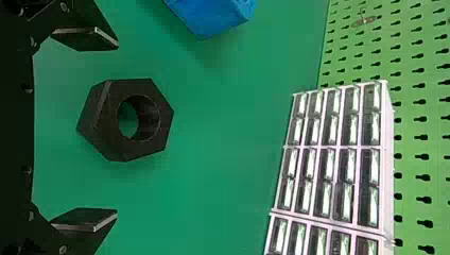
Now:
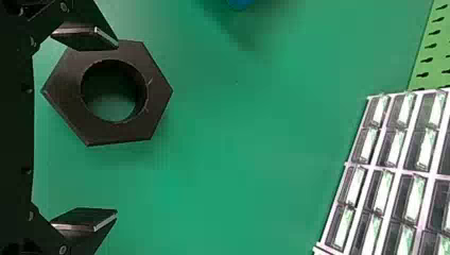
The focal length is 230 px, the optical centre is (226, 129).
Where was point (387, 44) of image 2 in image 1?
[302, 52]
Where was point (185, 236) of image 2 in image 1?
[184, 220]
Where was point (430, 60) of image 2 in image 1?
[329, 61]
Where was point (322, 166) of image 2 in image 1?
[268, 151]
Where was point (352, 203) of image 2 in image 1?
[292, 174]
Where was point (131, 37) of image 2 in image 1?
[128, 70]
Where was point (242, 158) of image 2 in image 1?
[216, 154]
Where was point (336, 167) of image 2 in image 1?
[278, 150]
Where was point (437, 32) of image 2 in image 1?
[332, 41]
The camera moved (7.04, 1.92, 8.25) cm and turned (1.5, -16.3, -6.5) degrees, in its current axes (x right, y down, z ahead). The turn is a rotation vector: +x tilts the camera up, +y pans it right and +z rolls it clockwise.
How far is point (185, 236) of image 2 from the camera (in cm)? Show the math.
Match in image 1: (184, 220)
Lens distortion: small
With the camera's turn undone = (184, 220) rotated by (-1.5, 16.3, 6.5) degrees = (239, 224)
Parallax in x = 239 - 185 = 54 px
Pixels from centre = 239 - 226 = 13 px
Depth = (focal length * move right - pixels from centre * move ahead) / parallax = (230 * 7.04 - 13 * 8.25) / 54 = (1619.2 - 107.25) / 54 = 1511.95 / 54 = 28.0 cm
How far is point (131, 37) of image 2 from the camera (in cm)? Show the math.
Match in image 1: (128, 70)
Lens distortion: small
With the camera's turn undone = (128, 70) rotated by (-1.5, 16.3, 6.5) degrees = (205, 74)
Parallax in x = 205 - 131 = 74 px
Pixels from centre = 205 - 226 = -21 px
Depth = (focal length * move right - pixels from centre * move ahead) / parallax = (230 * 7.04 - (-21) * 8.25) / 74 = (1619.2 - (-173.25)) / 74 = 1792.45 / 74 = 24.2 cm
